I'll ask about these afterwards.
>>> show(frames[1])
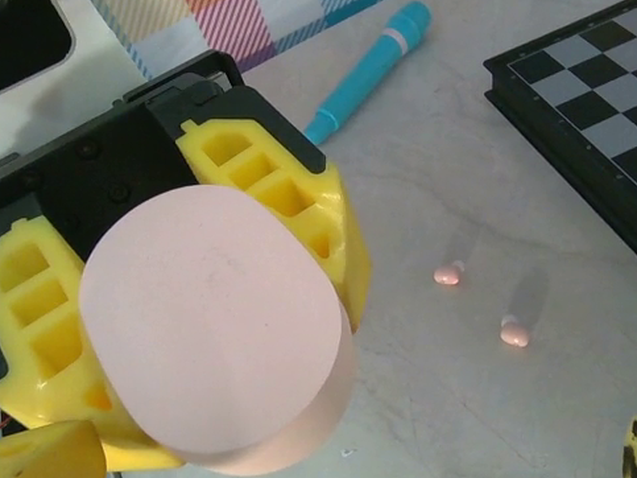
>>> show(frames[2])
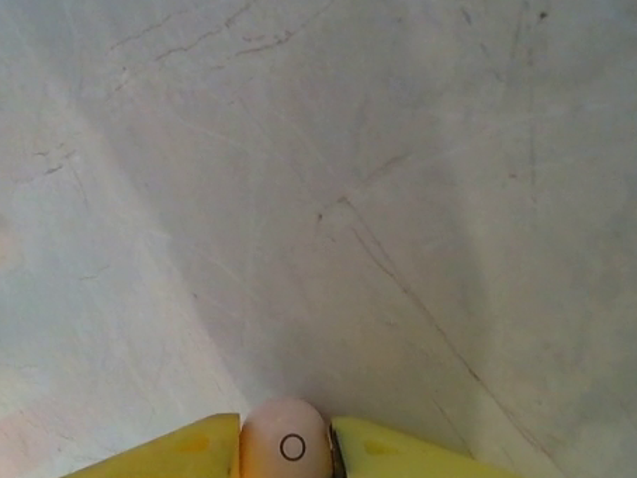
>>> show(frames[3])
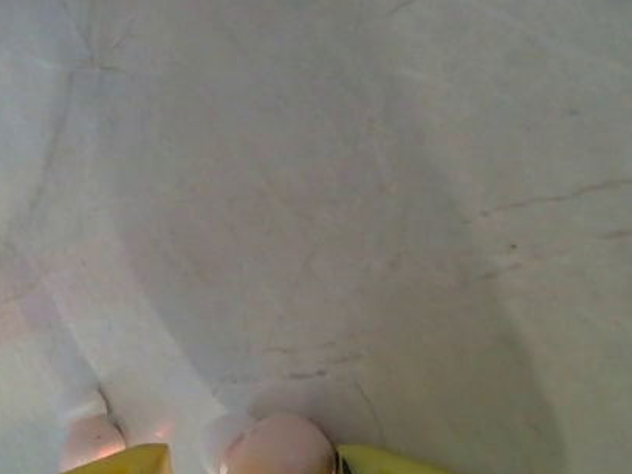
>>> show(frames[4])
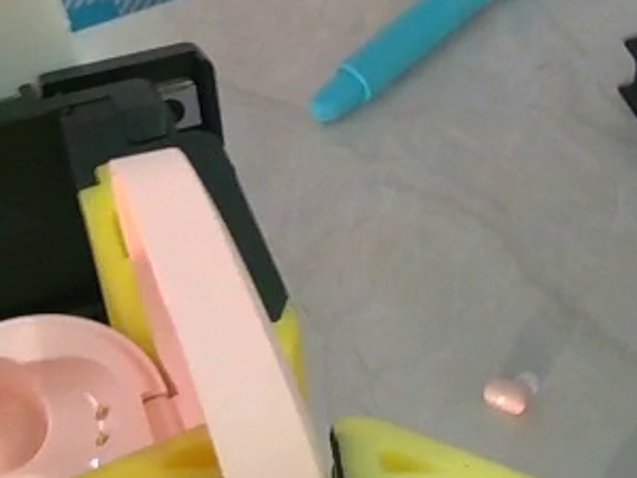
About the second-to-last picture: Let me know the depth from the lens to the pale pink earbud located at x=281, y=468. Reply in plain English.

The pale pink earbud located at x=281, y=468 is at a depth of 8.9 cm.

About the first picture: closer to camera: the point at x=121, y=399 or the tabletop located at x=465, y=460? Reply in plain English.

Of the point at x=121, y=399 and the tabletop located at x=465, y=460, the one in front from the camera's view is the point at x=121, y=399.

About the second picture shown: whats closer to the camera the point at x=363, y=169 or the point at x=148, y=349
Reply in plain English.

Depth-wise, of the point at x=363, y=169 and the point at x=148, y=349, the nearer is the point at x=363, y=169.

